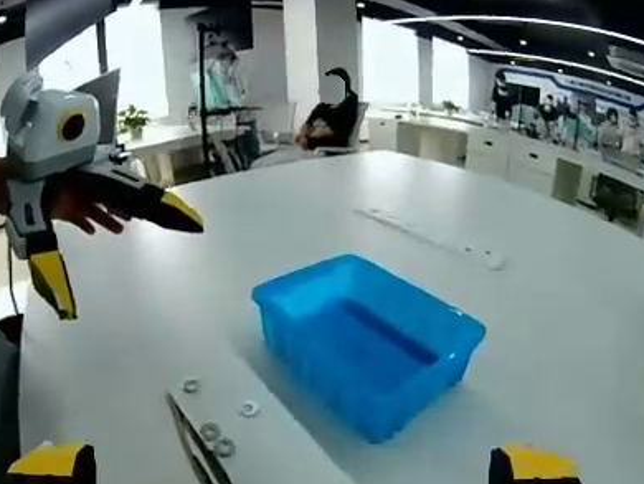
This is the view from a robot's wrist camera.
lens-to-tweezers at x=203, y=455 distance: 0.2 m
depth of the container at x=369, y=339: 0.3 m
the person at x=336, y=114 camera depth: 2.4 m
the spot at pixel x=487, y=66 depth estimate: 5.2 m
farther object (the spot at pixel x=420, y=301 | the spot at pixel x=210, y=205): the spot at pixel x=210, y=205
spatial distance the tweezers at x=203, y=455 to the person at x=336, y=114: 2.4 m
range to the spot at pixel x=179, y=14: 3.2 m
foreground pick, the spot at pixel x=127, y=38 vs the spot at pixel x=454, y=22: the spot at pixel x=127, y=38
